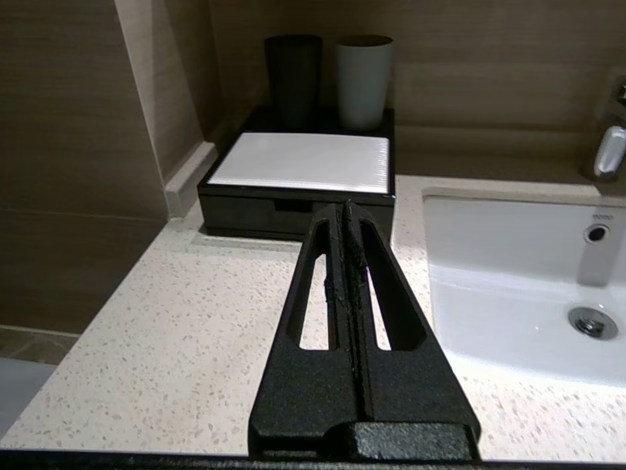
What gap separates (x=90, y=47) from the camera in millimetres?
416

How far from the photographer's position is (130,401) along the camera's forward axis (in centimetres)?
32.8

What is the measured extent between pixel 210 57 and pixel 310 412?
639 mm

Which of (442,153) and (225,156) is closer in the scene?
(225,156)

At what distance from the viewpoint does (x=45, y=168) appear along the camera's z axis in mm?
517

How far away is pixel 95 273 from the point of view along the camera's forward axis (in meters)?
0.620

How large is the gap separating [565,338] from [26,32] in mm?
708

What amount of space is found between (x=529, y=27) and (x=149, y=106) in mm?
483

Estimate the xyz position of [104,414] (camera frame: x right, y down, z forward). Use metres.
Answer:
(-0.160, 0.137, 0.319)

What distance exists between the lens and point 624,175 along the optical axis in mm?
588

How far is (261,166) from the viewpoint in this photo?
0.500 metres

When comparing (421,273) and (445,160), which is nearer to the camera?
(421,273)

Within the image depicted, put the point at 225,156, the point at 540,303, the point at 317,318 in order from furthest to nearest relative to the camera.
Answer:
the point at 540,303, the point at 225,156, the point at 317,318

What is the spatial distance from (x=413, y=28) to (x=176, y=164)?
0.364 metres

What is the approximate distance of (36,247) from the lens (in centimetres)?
60.9

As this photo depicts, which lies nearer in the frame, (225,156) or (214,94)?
(225,156)

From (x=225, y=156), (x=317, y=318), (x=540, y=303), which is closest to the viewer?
(x=317, y=318)

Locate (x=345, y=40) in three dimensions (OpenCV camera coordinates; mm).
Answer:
(42, -255, 565)

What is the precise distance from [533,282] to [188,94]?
0.547 meters

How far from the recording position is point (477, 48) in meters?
0.581

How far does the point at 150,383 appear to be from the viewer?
34.1 centimetres

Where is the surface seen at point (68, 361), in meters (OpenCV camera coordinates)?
(-0.211, 0.109, 0.360)

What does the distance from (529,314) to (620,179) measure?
8.72 inches
